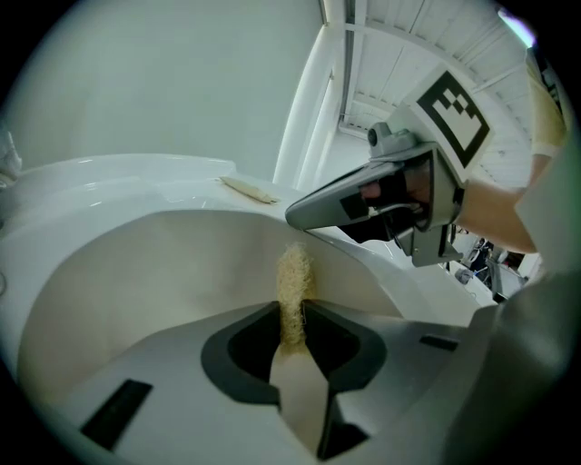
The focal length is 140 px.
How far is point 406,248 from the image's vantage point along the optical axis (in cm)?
10.5

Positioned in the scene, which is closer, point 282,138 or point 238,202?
point 238,202

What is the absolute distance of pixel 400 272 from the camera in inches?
5.38

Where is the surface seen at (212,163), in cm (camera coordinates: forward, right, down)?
(30.2, -19.6, -17.7)

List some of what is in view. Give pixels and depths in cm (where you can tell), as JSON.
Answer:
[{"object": "pan", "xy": [136, 273]}, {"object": "loofah scrubber", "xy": [292, 277], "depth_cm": 10.9}]

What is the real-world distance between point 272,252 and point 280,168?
1.155 m

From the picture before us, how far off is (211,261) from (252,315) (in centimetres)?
10.1

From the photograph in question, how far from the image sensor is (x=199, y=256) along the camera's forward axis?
14.2 centimetres

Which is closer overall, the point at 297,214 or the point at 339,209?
the point at 339,209

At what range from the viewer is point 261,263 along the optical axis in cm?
15.3

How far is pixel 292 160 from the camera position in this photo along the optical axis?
3.607ft

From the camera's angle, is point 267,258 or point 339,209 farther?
point 267,258

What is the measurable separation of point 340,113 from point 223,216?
402.5 centimetres

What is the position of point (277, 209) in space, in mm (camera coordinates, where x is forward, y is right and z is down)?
(222, -20, -39)

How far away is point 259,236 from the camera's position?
15.4cm

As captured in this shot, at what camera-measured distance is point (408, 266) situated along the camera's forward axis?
153 mm

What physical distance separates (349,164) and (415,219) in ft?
14.120

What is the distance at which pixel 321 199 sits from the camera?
106 millimetres
